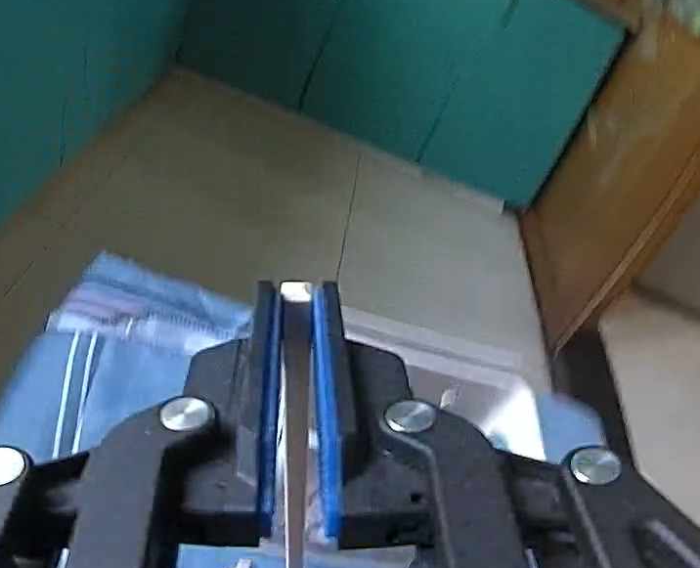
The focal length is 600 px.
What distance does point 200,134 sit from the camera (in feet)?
5.26

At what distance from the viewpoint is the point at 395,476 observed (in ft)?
0.26

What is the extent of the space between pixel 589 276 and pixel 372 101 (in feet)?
2.78

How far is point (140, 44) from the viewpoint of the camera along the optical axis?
134.8 cm

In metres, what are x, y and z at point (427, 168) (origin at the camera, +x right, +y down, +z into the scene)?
(0.257, -0.373, 1.944)

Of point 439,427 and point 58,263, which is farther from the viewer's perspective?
point 58,263

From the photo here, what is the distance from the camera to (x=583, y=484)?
0.07m

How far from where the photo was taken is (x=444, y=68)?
1.72 meters

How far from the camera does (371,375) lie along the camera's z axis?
0.322 ft

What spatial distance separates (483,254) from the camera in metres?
1.79

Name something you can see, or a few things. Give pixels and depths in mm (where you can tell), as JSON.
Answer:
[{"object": "blue cloth", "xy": [28, 406], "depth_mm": 371}, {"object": "clear plastic bag", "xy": [137, 324]}]

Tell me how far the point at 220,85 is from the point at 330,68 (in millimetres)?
376

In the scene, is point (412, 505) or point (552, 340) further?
point (552, 340)

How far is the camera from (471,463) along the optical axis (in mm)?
76

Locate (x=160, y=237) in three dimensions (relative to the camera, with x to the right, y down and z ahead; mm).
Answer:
(-410, -94, 1266)

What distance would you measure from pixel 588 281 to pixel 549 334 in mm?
182

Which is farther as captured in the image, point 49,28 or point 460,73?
point 460,73

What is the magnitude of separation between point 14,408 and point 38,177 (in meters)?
0.88
